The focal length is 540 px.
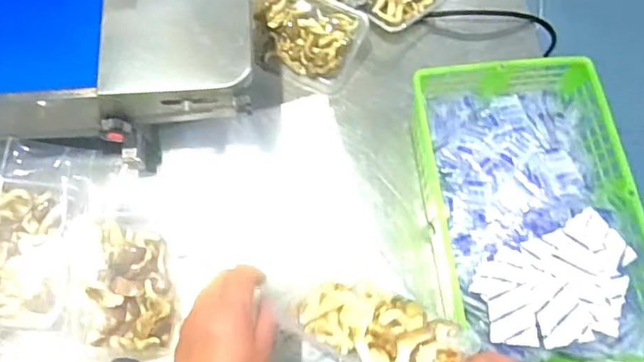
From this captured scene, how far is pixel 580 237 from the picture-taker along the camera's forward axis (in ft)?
1.949

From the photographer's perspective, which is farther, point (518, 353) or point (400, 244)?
point (400, 244)

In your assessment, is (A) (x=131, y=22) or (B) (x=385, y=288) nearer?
(A) (x=131, y=22)

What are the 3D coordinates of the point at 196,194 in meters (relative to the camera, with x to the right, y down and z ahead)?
(-0.165, 0.017, 0.701)

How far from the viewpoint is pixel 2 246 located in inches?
23.14

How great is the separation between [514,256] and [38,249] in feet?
1.718

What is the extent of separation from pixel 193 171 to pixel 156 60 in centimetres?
18.4

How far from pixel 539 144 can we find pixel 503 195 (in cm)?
8.0

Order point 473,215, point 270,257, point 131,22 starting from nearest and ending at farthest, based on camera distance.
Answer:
point 131,22 < point 473,215 < point 270,257

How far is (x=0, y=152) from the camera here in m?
0.604

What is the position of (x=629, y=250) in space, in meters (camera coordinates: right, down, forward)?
(0.320, 0.072, 0.584)

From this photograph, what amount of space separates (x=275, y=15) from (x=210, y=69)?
0.206m

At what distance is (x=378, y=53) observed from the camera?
0.764 m

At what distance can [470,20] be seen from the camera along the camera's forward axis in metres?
0.778

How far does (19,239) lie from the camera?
0.592 meters

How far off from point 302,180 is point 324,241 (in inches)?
3.23

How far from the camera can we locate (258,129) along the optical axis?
705mm

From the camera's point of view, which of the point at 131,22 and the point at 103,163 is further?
the point at 103,163

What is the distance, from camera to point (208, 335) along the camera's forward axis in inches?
17.37

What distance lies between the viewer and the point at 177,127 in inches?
27.20

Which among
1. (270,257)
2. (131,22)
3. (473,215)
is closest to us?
(131,22)

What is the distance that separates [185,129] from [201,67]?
0.520 feet

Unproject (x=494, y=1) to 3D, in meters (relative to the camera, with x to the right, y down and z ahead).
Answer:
(0.268, -0.280, 0.848)
